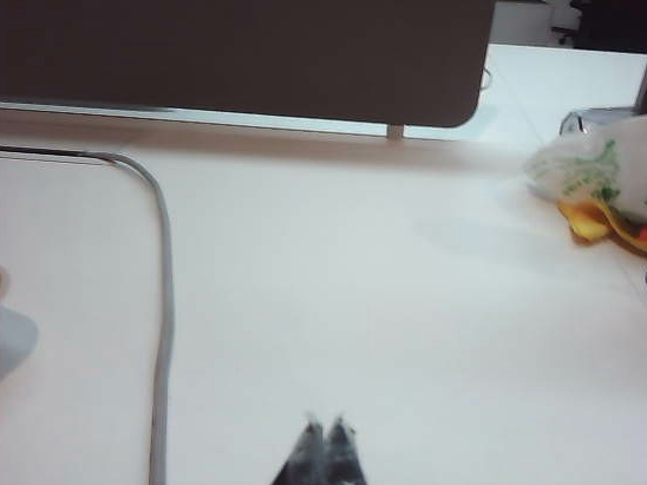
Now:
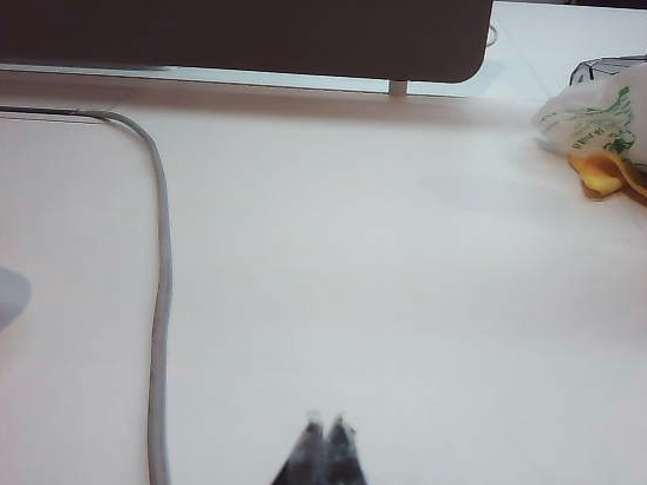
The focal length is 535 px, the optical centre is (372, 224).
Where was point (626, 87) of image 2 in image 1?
[612, 141]
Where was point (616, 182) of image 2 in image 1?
[604, 229]
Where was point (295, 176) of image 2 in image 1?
[295, 220]
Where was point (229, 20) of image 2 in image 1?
[233, 67]
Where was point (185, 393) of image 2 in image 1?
[186, 440]
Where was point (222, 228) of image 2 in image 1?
[223, 272]
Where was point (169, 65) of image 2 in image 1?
[173, 107]
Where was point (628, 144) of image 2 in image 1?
[615, 193]
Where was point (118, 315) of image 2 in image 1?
[122, 360]
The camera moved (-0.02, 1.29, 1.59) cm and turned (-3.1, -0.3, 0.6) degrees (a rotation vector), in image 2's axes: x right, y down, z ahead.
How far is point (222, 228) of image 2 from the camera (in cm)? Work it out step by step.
Match in image 1: (223, 272)
Lens distortion: small
Corrected for the turn = (223, 272) rotated by (3.1, 0.3, -0.6) degrees = (227, 244)
Shift in y = 244 - 228 = 16 px
Pixels from centre = 244 - 224 = 20 px
Depth = (focal length · move down - pixels from centre · move ahead) / shift = (535 · 1.29 - 20 · 1.59) / 16 = (690.15 - 31.8) / 16 = 658.35 / 16 = 41.1 cm
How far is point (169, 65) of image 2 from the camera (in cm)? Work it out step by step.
Match in image 1: (173, 107)
Lens distortion: small
Corrected for the turn = (173, 107) rotated by (3.1, 0.3, -0.6) degrees = (172, 79)
Shift in y = 79 - 65 = 14 px
Pixels from centre = 79 - 224 = -145 px
Depth = (focal length · move down - pixels from centre · move ahead) / shift = (535 · 1.29 - (-145) · 1.59) / 14 = (690.15 - (-230.55)) / 14 = 920.7 / 14 = 65.8 cm
